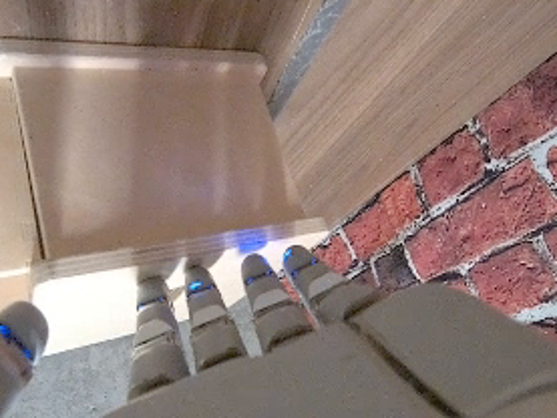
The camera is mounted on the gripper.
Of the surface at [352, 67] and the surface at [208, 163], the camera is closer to the surface at [208, 163].
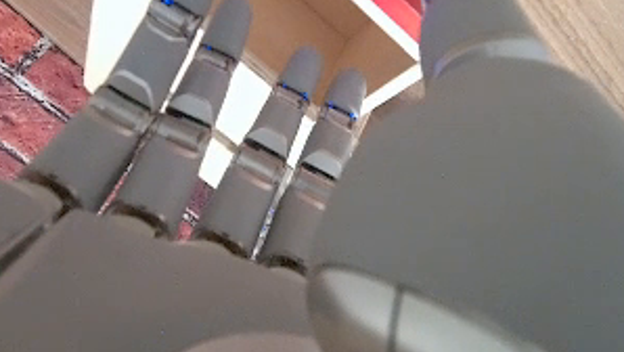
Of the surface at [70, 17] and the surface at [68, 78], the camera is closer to the surface at [70, 17].
